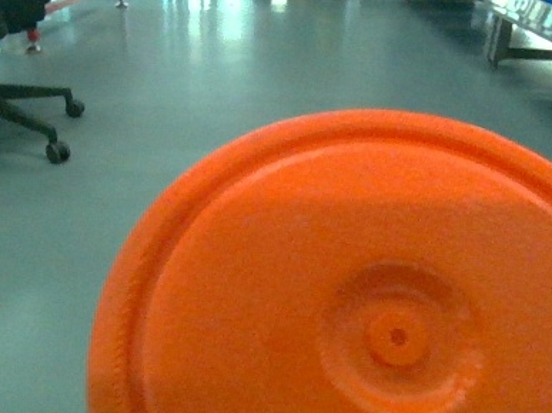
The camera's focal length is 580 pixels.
**Question:** What's the range from the camera to the capacitor near x=405, y=355 in mm? Just the number.
**Answer:** 70

**Question:** What distance is there between the capacitor near x=405, y=355 and pixel x=384, y=245 in mm? Just the number.
**Answer:** 14

**Question:** Is the distance from the camera to pixel x=43, y=158 smaller than the distance from the camera to pixel x=397, y=121?
**Answer:** Nope

